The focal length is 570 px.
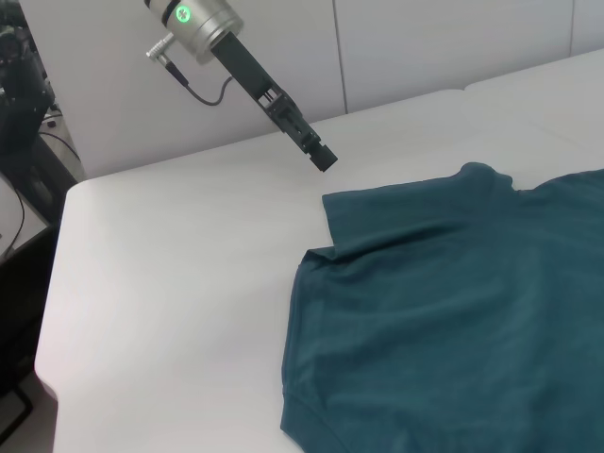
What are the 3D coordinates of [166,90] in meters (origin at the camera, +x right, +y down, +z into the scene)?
(-0.194, -0.191, 0.793)

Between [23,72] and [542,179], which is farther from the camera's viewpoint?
[23,72]

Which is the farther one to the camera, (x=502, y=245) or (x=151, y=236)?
(x=151, y=236)

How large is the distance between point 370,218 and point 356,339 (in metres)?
0.177

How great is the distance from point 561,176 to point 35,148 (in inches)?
70.81

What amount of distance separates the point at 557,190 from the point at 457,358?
0.248 metres

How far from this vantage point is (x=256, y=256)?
566 mm

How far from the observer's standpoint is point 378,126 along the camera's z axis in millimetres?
798

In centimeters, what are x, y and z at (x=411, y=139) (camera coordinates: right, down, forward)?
(13.6, -11.6, 74.4)

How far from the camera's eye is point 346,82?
0.852m

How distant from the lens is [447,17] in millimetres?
840

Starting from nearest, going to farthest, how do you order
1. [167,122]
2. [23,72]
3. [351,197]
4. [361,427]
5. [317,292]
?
[361,427]
[317,292]
[351,197]
[167,122]
[23,72]

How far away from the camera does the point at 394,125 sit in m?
0.792

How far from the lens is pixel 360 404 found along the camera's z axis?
378 millimetres

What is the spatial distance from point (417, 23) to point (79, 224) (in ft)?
1.776

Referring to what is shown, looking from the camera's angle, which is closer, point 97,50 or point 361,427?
point 361,427

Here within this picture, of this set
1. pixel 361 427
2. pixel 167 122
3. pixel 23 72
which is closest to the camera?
pixel 361 427

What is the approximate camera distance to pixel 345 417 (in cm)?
37.1

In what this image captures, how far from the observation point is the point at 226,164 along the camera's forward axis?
0.777 metres

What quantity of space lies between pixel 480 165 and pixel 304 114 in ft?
1.088

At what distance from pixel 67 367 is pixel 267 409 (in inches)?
7.21

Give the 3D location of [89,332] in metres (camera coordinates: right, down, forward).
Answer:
(-0.191, 0.091, 0.504)

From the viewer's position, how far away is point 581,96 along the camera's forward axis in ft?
2.518
